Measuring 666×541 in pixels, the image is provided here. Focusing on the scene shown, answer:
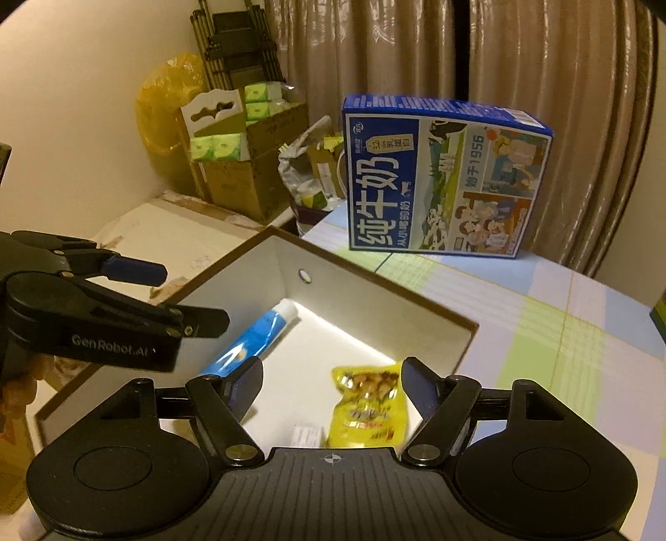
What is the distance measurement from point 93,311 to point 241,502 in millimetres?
103

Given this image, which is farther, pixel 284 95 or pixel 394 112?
pixel 284 95

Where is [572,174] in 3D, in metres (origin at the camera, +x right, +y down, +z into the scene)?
(0.977, -0.457, 0.925)

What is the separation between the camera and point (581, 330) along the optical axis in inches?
13.21

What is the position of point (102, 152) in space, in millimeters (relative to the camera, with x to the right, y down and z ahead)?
(-1067, -625, 1043)

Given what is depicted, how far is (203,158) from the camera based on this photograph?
97.3 centimetres

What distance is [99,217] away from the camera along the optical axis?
46.29 inches

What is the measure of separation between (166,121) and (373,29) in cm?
100.9

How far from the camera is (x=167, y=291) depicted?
33.91 inches

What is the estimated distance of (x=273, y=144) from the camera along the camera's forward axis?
1.028 m

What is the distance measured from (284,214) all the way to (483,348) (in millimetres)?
1001

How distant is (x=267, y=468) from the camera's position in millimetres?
52

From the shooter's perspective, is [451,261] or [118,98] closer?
[451,261]

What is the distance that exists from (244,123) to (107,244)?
32.10 inches

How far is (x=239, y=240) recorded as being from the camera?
101.2 cm

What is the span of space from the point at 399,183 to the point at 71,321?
381 millimetres

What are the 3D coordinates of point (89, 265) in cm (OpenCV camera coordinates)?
(-15.9, -1.4, 15.6)

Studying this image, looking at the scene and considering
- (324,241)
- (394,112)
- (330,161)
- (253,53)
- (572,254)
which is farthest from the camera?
(253,53)

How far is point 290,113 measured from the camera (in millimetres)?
1054

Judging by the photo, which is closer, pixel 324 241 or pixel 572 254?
pixel 324 241

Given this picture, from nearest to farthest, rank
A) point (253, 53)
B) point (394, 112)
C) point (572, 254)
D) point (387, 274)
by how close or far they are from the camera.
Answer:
point (394, 112), point (387, 274), point (572, 254), point (253, 53)

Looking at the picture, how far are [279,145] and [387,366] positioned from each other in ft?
3.237

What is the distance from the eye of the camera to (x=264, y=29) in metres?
1.301
